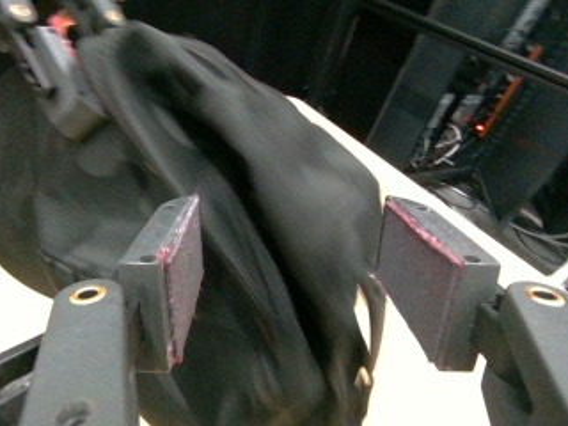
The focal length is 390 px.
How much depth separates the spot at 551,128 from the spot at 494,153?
0.29 meters.

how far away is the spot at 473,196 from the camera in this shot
1.92 meters.

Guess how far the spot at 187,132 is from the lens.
0.14 meters.

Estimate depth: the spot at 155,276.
0.07 meters.

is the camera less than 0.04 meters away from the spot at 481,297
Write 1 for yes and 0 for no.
0

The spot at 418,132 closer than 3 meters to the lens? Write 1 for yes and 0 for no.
1

